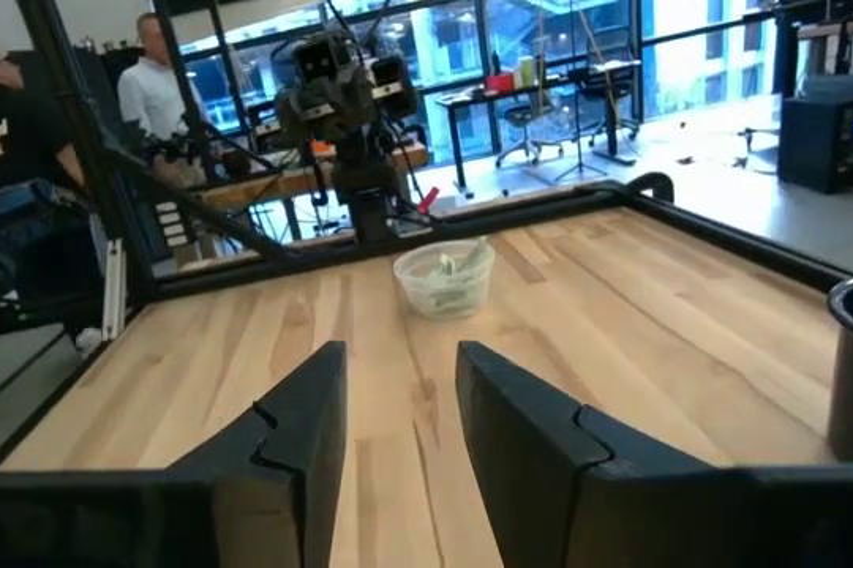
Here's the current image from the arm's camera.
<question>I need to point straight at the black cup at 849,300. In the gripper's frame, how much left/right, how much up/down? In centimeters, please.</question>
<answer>24.8 centimeters to the right, 4.9 centimeters down</answer>
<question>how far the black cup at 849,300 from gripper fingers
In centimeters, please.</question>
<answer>about 29.6 centimeters</answer>
